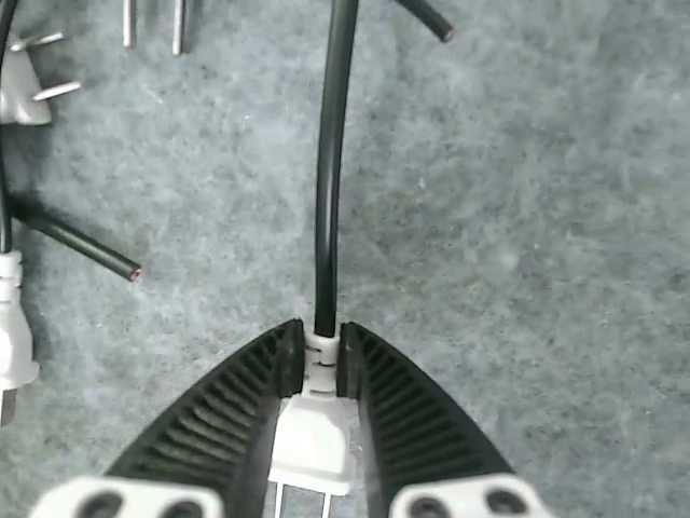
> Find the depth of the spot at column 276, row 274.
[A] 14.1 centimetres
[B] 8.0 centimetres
[A] 14.1 centimetres
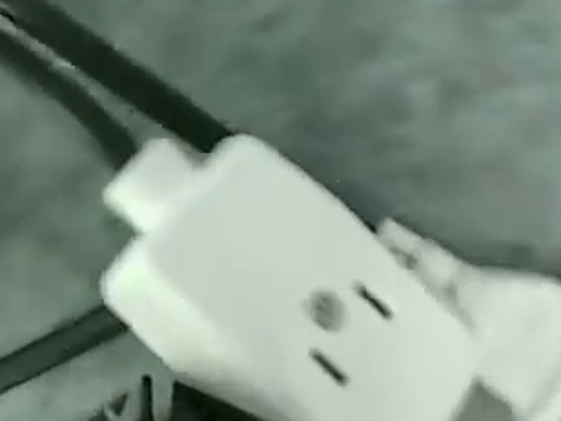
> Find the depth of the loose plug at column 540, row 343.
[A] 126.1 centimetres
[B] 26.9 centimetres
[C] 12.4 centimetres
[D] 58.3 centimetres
[C] 12.4 centimetres
